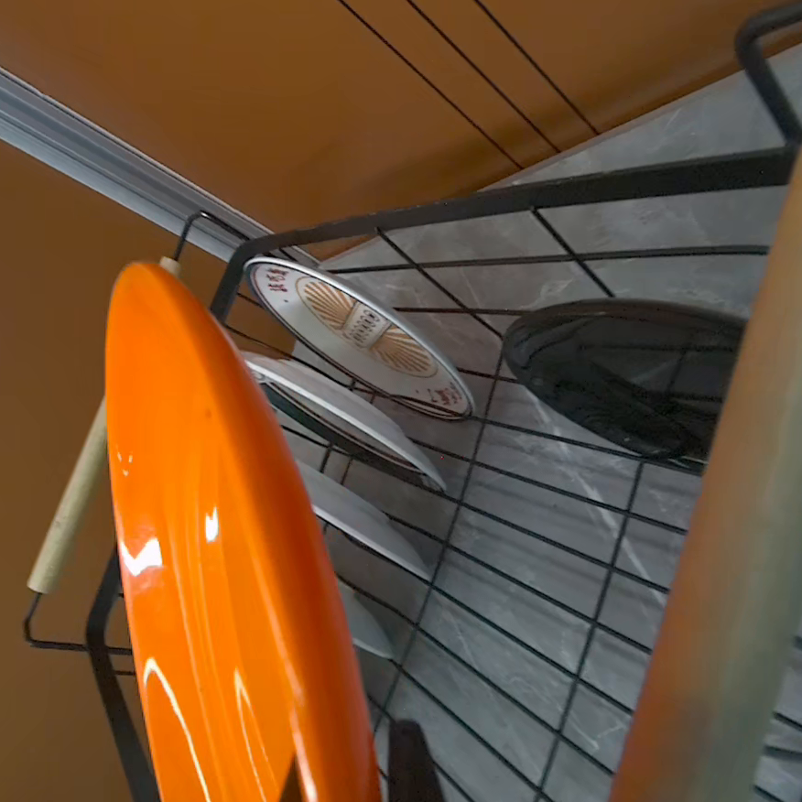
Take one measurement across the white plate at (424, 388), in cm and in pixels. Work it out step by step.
Real size ~ 18.1 cm
Edges: (246, 266), (473, 406)
Size in pixels = sqrt((473 - 246)**2 + (406 - 266)**2) = 267 px
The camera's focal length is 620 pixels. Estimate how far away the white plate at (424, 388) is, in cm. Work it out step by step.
Distance = focal length * real size / size in pixels = 620 * 18.1 / 267 = 42.0 cm
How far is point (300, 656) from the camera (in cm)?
6.5
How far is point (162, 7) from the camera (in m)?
0.466
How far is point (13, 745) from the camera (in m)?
0.589
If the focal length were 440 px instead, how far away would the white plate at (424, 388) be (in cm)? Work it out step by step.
Distance = focal length * real size / size in pixels = 440 * 18.1 / 267 = 29.8 cm
